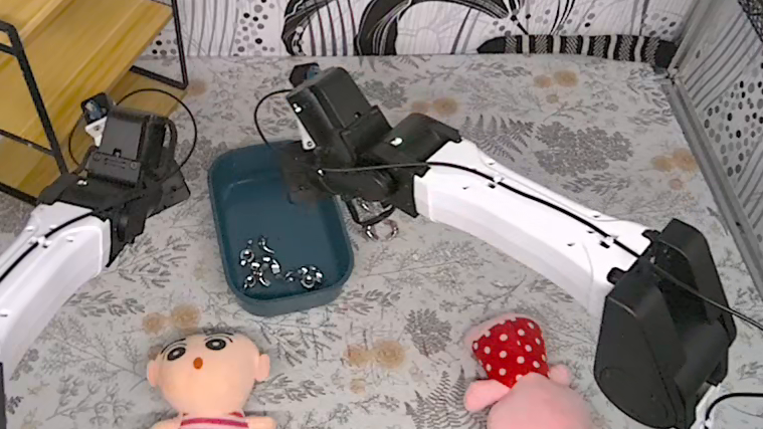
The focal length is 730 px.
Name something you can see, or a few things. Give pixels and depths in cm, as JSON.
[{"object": "pile of silver wing nuts", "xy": [259, 267], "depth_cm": 97.9}]
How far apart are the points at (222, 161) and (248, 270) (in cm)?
15.7
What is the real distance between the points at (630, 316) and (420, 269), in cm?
52.0
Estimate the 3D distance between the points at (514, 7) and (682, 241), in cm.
74.4
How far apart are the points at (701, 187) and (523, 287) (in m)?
0.332
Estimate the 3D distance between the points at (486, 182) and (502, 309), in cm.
43.0
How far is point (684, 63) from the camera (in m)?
1.251
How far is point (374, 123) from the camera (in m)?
0.694
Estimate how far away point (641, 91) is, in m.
1.191
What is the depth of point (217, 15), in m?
1.211
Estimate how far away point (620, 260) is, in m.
0.508
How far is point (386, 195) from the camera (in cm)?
63.4
